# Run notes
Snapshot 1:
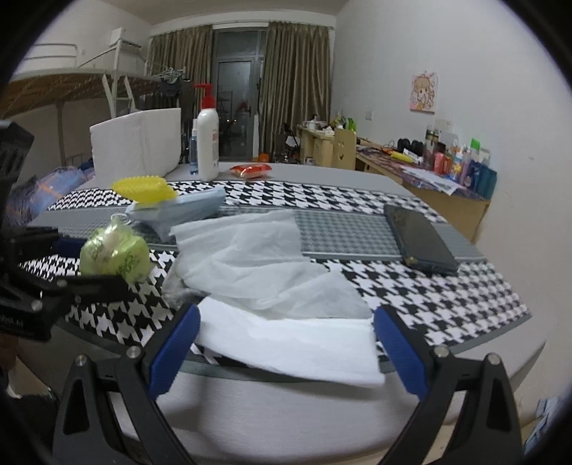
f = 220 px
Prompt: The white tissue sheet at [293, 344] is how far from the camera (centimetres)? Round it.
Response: 12

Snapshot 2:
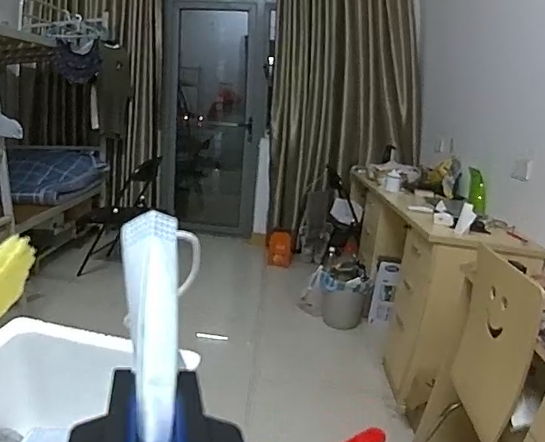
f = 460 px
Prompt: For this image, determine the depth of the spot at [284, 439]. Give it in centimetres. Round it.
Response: 154

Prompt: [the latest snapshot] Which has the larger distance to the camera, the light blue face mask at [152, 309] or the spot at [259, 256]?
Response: spot at [259, 256]

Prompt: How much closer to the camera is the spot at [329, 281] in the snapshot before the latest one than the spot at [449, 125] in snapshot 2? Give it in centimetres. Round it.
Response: 273

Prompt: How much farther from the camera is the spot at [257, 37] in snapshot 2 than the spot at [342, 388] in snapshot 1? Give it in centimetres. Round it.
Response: 346

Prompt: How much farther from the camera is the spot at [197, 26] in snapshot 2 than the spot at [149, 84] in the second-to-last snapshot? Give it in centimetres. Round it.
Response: 169

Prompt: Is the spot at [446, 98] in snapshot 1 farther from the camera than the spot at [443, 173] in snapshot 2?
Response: No.

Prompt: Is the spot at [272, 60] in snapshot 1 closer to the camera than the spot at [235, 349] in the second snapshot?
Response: No.

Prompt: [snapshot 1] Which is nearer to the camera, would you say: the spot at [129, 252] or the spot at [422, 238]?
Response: spot at [129, 252]

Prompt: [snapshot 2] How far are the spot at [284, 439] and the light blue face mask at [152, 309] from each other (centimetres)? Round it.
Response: 161

